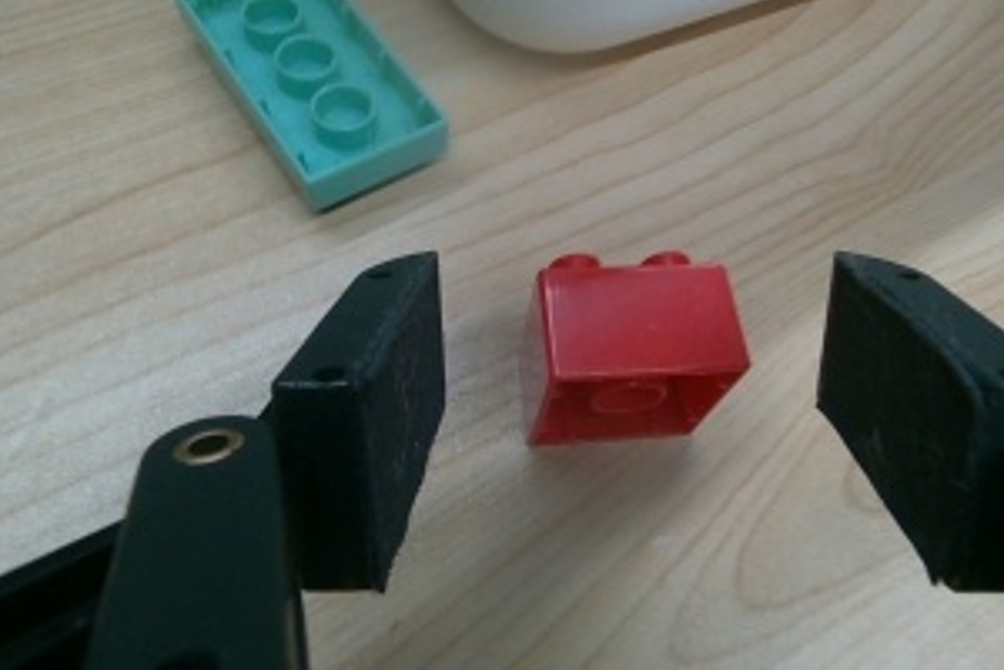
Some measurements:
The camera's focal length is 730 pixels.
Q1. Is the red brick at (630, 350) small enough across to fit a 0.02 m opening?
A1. No

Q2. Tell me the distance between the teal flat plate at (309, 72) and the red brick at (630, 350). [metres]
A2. Straight line: 0.099 m.

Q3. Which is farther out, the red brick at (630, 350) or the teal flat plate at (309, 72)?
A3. The teal flat plate is farther.

